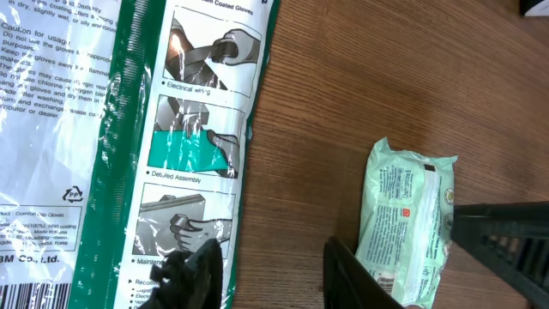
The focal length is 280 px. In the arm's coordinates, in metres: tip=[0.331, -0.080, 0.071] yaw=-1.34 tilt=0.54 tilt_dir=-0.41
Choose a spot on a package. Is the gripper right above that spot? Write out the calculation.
Package: at (191, 52)
Going straight down, the gripper lands at: (232, 210)
Error right in the image ≈ -0.023 m
Error up in the image ≈ 0.087 m
Image right, in the arm's axes = (cos(yaw), sin(yaw)) = (cos(-1.34), sin(-1.34)) = (0.229, -0.973)
Image up, in the arm's axes = (-sin(yaw), cos(yaw)) = (0.973, 0.229)
Move = error right × image right + error up × image up = -0.023 × (0.229, -0.973) + 0.087 × (0.973, 0.229) = (0.079, 0.042) m
Goal = tip + move = (0.331, -0.080) + (0.079, 0.042) = (0.410, -0.038) m
Distance to move = √(0.079² + 0.042²) = 0.089 m
Lined up (within 0.02 m)? 0.089 ≥ 0.02, so no
